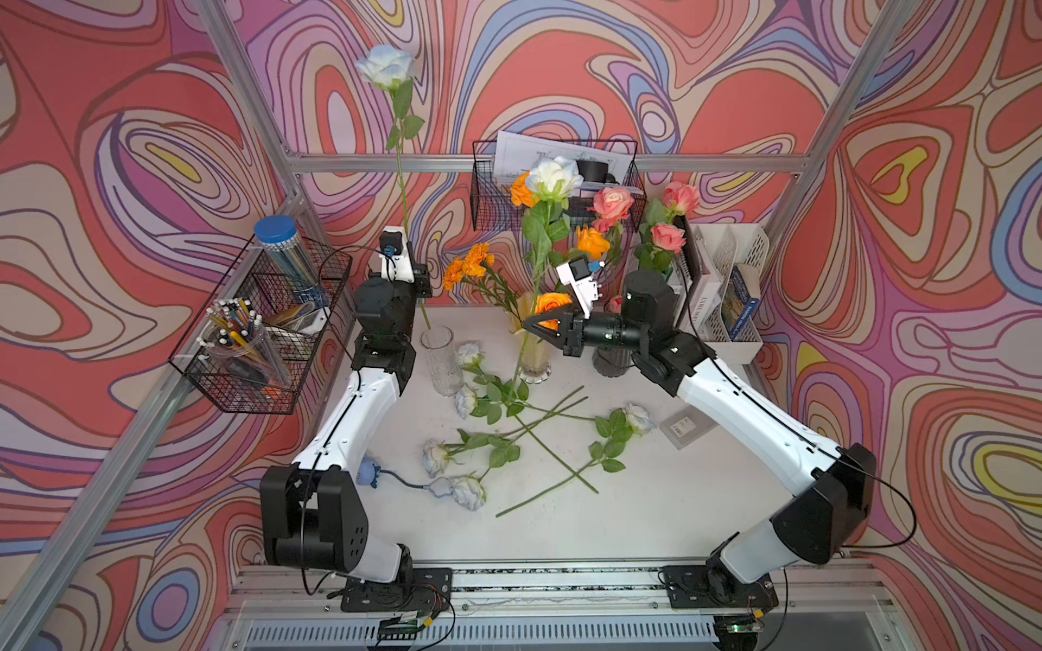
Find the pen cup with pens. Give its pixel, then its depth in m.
(239, 344), 0.604 m
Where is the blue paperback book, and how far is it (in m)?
(738, 306), 1.025 m
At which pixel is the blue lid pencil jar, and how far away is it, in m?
(280, 237), 0.712 m
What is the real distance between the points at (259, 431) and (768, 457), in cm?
93.2
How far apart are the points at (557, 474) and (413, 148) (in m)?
0.809
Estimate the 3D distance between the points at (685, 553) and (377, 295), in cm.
75.5
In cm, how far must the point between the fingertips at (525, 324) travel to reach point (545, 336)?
4.2
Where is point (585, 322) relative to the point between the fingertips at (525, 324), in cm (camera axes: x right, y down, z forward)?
9.3, 0.0, -5.0
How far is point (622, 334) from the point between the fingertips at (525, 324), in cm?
16.1
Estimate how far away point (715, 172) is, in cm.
96.0
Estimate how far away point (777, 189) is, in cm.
97.9
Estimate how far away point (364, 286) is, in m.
0.584
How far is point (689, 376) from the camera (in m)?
0.524
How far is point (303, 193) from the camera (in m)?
0.951
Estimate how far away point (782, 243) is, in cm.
103.7
